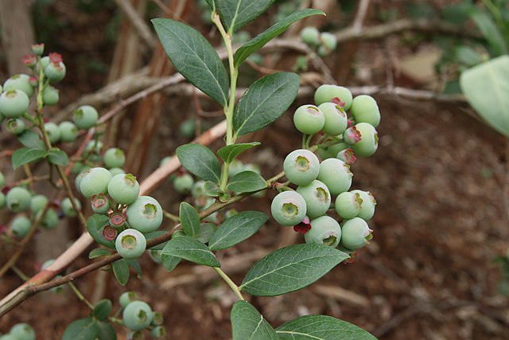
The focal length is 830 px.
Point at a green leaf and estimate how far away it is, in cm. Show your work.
Location: (290, 269)
Endpoints: (239, 287), (342, 252)
Apparent size = sqrt((342 - 239)**2 + (287 - 252)**2) = 109 px
True size ~ 3.6 cm
Depth = focal length * true size / apparent size = 830 * 3.6 / 109 = 27.4 cm
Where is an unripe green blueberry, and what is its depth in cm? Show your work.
Location: (333, 95)
Endpoints: (315, 92), (352, 99)
Apparent size = sqrt((352 - 315)**2 + (99 - 92)**2) = 38 px
True size ~ 1.4 cm
Depth = focal length * true size / apparent size = 830 * 1.4 / 38 = 30.6 cm
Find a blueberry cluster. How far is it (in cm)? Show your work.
Location: (332, 171)
Endpoints: (320, 243), (341, 87)
Apparent size = sqrt((341 - 320)**2 + (243 - 87)**2) = 157 px
True size ~ 5.3 cm
Depth = focal length * true size / apparent size = 830 * 5.3 / 157 = 28.0 cm
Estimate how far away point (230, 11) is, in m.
0.315
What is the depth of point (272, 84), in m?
0.309
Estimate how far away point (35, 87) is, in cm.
34.7
